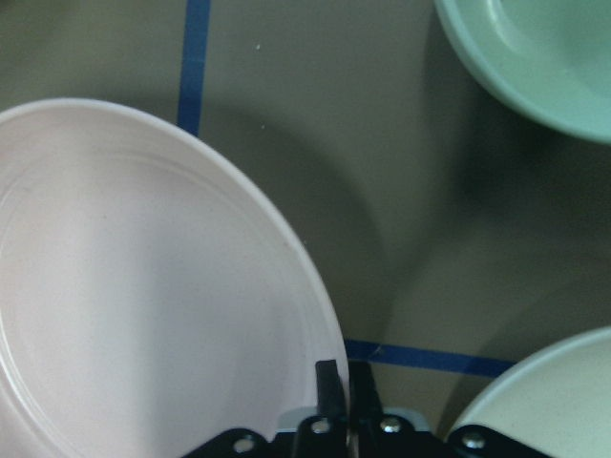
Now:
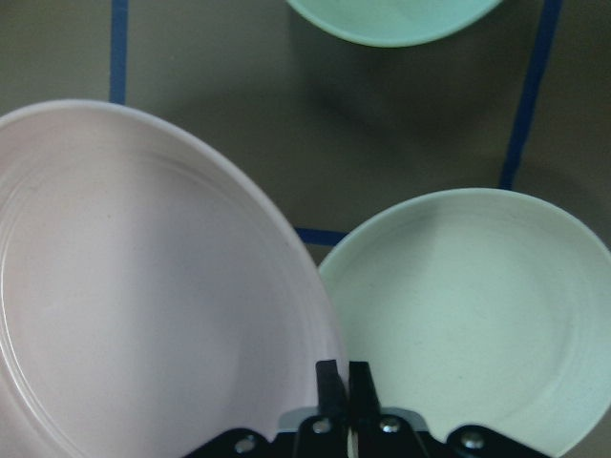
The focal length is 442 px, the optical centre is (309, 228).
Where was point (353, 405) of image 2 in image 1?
on the gripper
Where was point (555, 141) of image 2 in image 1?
out of view
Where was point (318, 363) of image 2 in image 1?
on the gripper
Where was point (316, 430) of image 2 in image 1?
on the gripper
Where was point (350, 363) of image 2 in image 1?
on the gripper
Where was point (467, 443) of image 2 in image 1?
on the gripper
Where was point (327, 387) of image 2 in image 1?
on the gripper
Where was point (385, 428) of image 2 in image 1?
on the gripper
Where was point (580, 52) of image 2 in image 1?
out of view
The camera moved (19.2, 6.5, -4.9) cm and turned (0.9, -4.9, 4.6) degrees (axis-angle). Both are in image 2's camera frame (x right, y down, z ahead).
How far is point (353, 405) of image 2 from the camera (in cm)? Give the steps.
Same point in image 1: it moves with the camera, so can't triangulate
Depth by eye ≈ 12.9 cm
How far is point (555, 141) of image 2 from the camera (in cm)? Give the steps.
Same point in image 1: out of view, so can't triangulate
Depth by eye ≈ 25.2 cm
